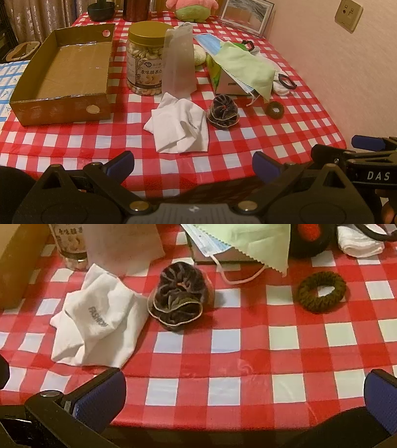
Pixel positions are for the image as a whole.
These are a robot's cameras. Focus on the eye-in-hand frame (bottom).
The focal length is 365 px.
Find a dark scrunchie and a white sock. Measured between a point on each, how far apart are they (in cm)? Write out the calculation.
Dark scrunchie: at (178, 299), depth ≈ 34.1 cm
White sock: at (99, 325), depth ≈ 32.4 cm
Difference in the image plane ≈ 7.9 cm
Depth difference = 34.1 - 32.4 = 1.7 cm
Total distance = √(difference in the image plane² + depth difference²) = √(7.9² + 1.7²) = 8.1 cm
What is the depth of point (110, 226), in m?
0.388
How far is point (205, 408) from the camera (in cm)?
29.1
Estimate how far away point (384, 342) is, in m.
0.327
